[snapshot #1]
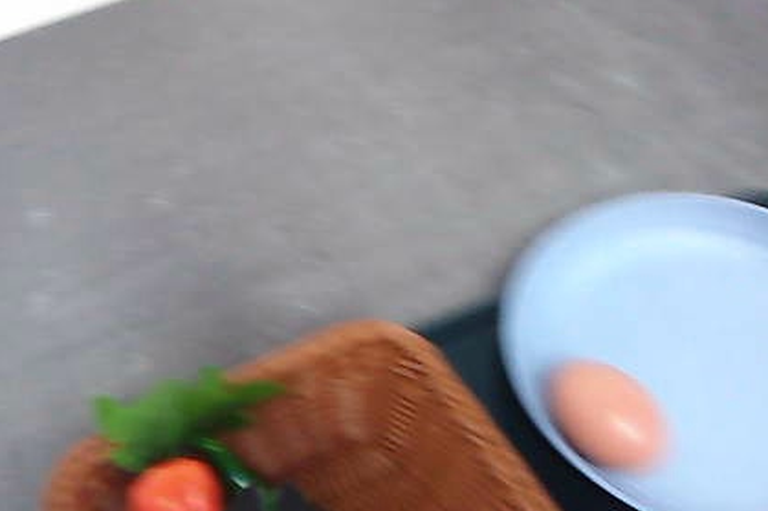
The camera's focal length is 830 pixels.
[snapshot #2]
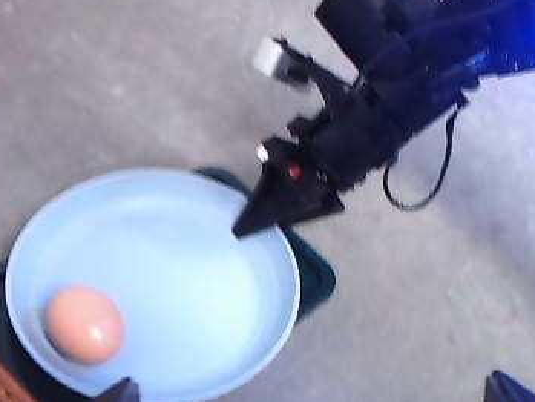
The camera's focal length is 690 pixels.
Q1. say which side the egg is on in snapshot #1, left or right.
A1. Right.

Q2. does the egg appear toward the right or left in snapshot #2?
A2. Left.

